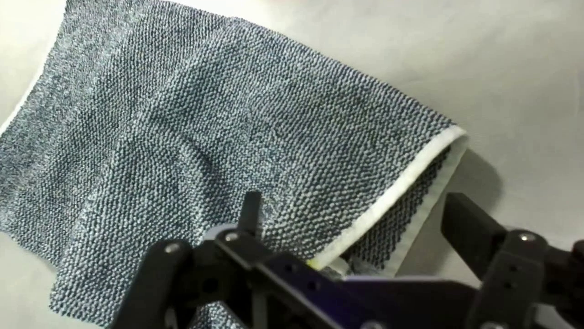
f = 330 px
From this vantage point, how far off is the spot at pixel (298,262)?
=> About 94 millimetres
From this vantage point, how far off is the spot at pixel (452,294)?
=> About 90 millimetres
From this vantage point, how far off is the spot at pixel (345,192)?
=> About 189 millimetres
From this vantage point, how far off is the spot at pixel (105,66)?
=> About 304 millimetres
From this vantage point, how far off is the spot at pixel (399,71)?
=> About 235 millimetres
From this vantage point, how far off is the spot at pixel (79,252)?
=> About 221 millimetres
